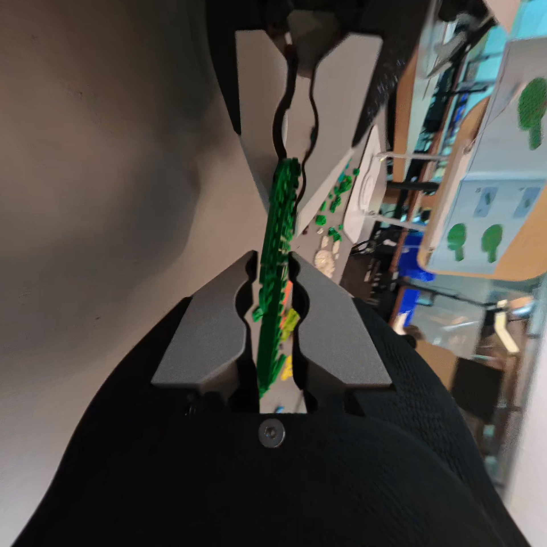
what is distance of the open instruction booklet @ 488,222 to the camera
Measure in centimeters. From the viewpoint of this photo, the open instruction booklet @ 488,222 is 43.6 cm away.
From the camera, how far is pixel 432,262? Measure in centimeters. Measured from the camera, pixel 432,262 is 51.3 cm away.
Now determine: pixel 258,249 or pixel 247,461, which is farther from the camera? When pixel 258,249 and pixel 247,461 are compared by camera distance, the farther is pixel 258,249.
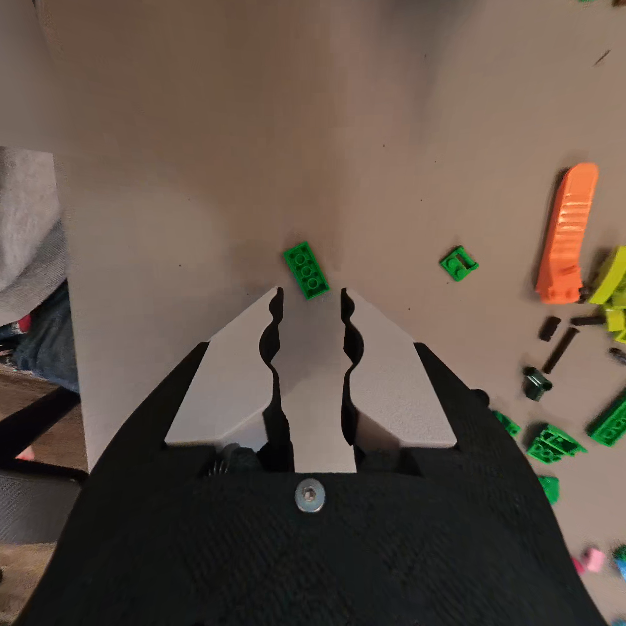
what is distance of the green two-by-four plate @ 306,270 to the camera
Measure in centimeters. From the viewpoint of this photo, the green two-by-four plate @ 306,270 is 16.1 cm away.
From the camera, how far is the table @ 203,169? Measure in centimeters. Measured from the camera, the table @ 203,169 is 15.1 cm away.
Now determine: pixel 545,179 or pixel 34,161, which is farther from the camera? When pixel 545,179 and pixel 34,161 are compared by camera distance, the farther is pixel 34,161.
